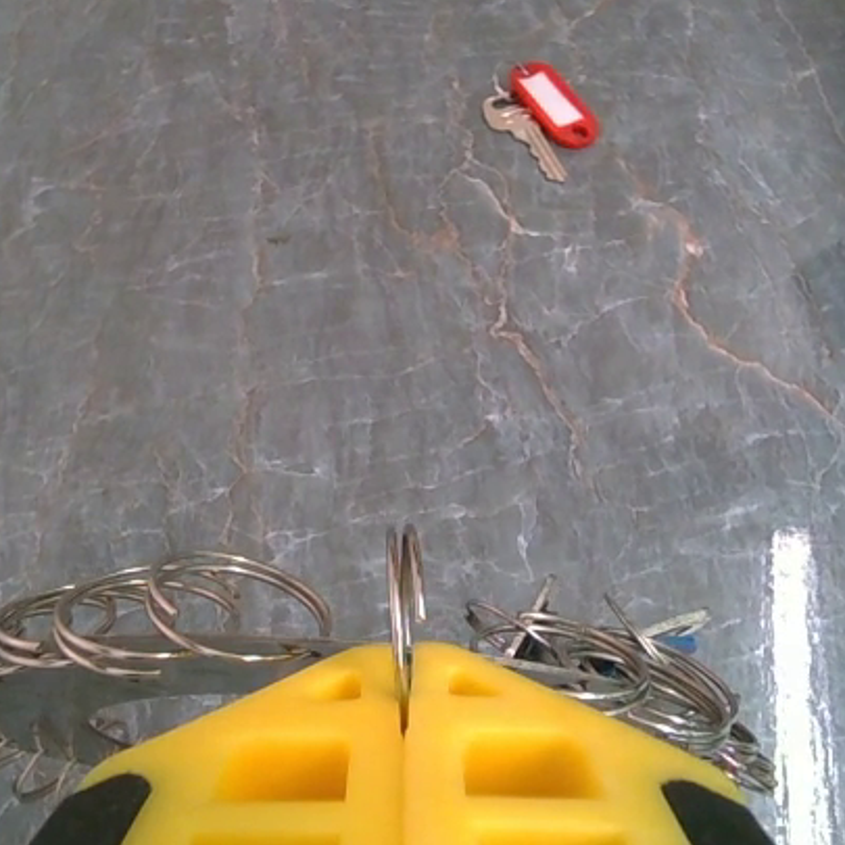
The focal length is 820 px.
Question: Robot: what's my move to the single red-headed key at (x=541, y=107) in my own frame, on all axes?
A. left: 5.6 cm, then down: 2.7 cm, then forward: 28.6 cm
B. left: 5.6 cm, then up: 2.7 cm, then forward: 28.6 cm
C. right: 5.6 cm, then up: 2.7 cm, then forward: 28.6 cm
D. right: 5.6 cm, then down: 2.7 cm, then forward: 28.6 cm
Answer: C

